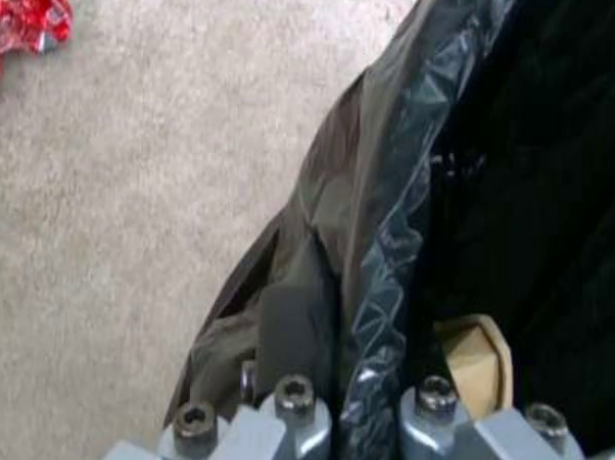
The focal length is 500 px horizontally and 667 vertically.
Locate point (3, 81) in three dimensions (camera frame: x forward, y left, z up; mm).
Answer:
(399, 246, 91)

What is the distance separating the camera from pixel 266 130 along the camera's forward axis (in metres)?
0.503

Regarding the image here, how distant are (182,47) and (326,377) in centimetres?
43.3

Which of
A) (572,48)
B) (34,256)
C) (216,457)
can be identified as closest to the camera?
(216,457)

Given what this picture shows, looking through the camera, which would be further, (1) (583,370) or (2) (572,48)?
(1) (583,370)

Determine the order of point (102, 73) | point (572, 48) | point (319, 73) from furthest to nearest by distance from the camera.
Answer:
1. point (319, 73)
2. point (102, 73)
3. point (572, 48)

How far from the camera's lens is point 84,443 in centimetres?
33.8

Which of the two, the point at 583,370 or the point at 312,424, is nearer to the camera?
the point at 312,424

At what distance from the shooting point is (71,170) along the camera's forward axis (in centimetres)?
40.0

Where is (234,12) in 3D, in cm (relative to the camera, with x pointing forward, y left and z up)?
(53.3, 7.7, 17.1)

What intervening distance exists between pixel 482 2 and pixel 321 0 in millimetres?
523

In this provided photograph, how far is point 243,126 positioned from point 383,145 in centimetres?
40.2

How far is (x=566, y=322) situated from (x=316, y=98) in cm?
37.6

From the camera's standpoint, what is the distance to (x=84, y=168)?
0.406m

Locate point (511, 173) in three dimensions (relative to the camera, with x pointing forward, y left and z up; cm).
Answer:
(18.9, -7.5, 1.5)

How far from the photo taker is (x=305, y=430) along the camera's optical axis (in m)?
0.095

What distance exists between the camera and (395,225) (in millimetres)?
98

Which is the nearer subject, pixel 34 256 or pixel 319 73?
pixel 34 256

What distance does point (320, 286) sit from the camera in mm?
118

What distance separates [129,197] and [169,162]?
4.5 cm

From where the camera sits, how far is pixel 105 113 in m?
0.430

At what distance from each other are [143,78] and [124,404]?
225 millimetres

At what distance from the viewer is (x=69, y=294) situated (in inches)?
14.50
